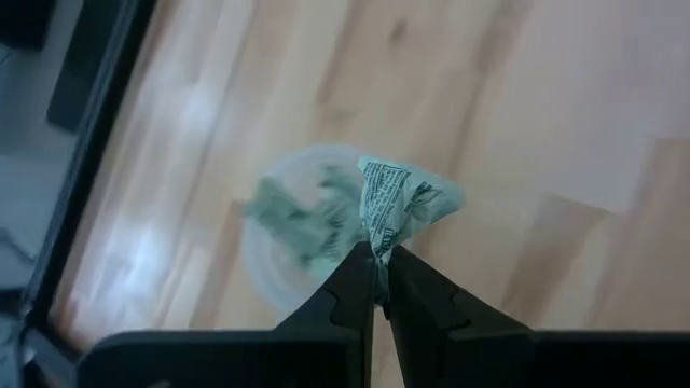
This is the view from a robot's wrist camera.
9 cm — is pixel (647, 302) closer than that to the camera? No.
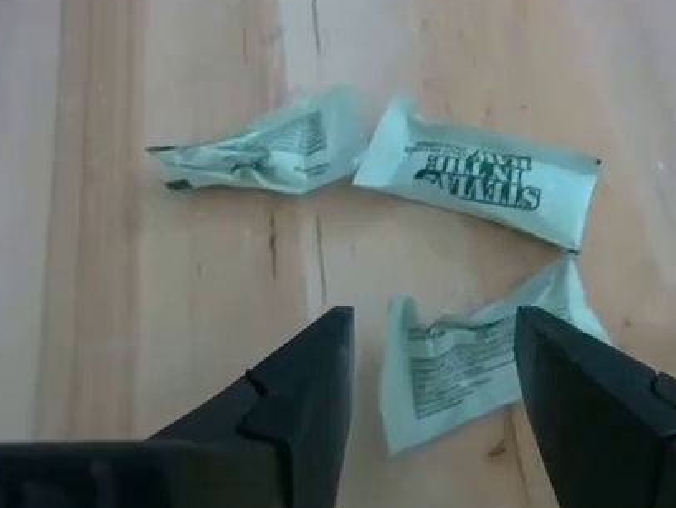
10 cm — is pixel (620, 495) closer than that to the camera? Yes.
